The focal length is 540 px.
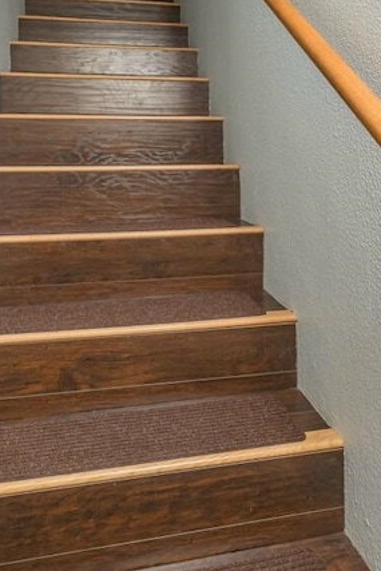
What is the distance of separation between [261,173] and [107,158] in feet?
1.89

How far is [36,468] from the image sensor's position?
1174 millimetres

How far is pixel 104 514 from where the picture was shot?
3.82 ft

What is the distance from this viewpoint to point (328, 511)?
128 cm

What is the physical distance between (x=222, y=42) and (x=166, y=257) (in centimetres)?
94

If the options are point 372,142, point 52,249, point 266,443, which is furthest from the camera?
point 52,249

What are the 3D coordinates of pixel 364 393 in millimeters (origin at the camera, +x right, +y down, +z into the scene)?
(350, 201, 1164)

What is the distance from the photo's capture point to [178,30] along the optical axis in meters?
2.53

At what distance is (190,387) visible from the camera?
4.72ft

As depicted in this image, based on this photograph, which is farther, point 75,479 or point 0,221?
point 0,221

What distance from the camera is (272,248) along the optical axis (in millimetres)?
1610

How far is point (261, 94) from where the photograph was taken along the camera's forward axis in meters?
1.59

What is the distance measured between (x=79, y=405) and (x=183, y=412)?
0.25m

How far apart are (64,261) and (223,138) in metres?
0.82

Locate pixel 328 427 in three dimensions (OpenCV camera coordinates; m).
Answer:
(0.31, 0.30, 1.32)

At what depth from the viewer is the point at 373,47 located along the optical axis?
3.17 ft

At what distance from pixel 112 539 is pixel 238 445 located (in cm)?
30

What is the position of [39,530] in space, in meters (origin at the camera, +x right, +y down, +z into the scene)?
(-0.28, 0.43, 1.14)

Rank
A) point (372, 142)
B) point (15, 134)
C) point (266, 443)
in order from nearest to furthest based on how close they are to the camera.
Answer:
point (372, 142) → point (266, 443) → point (15, 134)

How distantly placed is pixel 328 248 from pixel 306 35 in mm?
482

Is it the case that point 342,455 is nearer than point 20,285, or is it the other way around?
point 342,455

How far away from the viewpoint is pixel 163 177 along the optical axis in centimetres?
183

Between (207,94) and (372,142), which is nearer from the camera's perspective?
(372,142)
